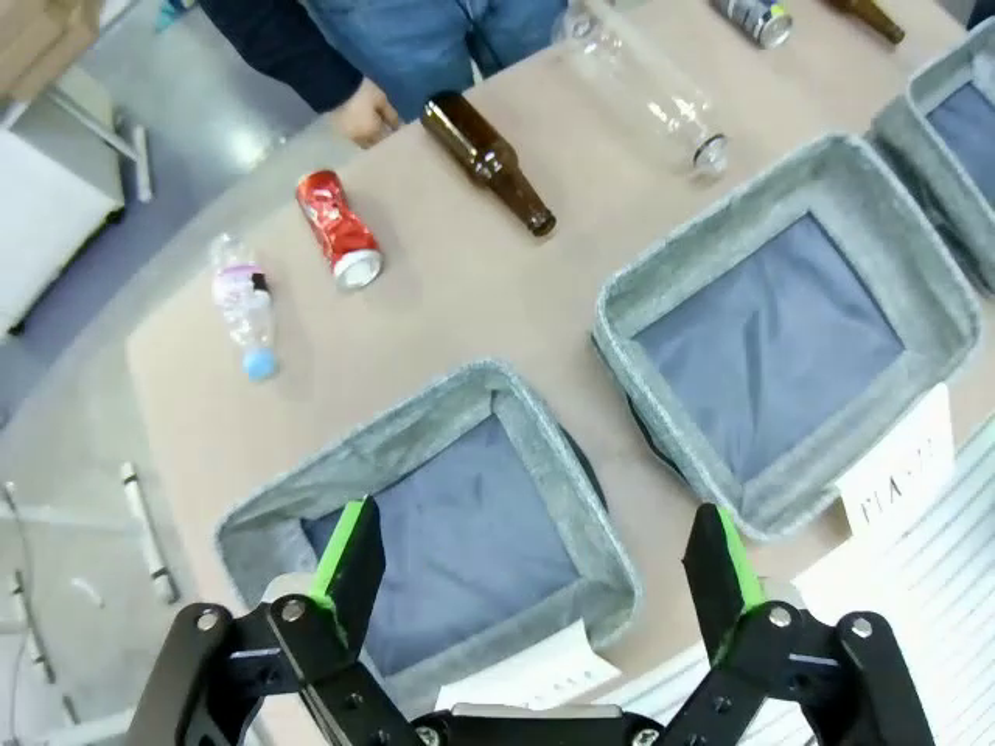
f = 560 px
Along the camera's axes, how far is it from the small crushed bottle at pixel <240, 288> to the red can at pixel <350, 249> in each of left/right, up/down and forward/back?
A: 11.3 cm right, 2.9 cm up, 1.3 cm back
B: 11.3 cm left, 2.9 cm up, 1.3 cm back
C: 11.3 cm left, 2.9 cm down, 1.3 cm back
D: 11.3 cm right, 2.9 cm down, 1.3 cm back
A
In terms of width, is the red can at pixel <350, 249> smaller than 1.7 cm?
A: No
B: Yes
A
